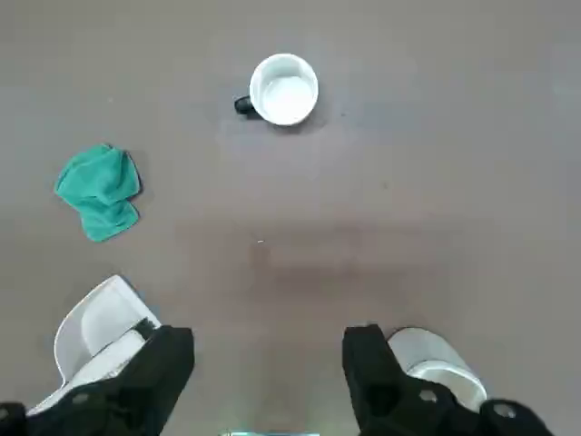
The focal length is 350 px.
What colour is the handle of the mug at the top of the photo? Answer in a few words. Black.
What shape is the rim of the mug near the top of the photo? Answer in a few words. Round, like a circle.
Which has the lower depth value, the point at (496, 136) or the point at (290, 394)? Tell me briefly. Pretty sure it's the point at (496, 136).
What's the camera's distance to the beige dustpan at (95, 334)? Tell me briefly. Roughly 25.0 in.
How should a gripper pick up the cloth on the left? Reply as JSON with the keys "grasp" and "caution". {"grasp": "Pinch a raised fold near the middle of the cloth and lift straight up", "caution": "Close the fingers close to the surface so the soft fabric doesn't slip out"}
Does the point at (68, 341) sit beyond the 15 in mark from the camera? yes
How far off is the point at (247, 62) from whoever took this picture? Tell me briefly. It's 22.1 in away.
